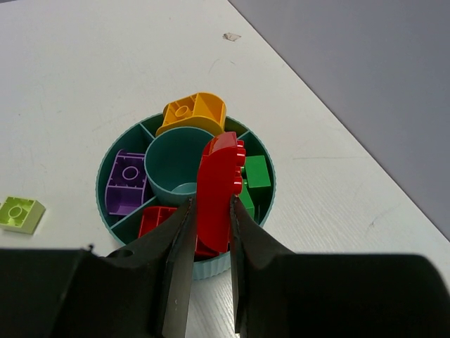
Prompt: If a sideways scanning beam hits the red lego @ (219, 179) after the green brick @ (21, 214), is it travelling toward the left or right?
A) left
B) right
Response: B)

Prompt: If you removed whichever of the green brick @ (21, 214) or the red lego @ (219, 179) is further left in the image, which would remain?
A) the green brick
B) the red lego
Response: B)

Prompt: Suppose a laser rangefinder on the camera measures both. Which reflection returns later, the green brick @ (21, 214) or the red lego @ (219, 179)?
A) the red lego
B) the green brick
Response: B)

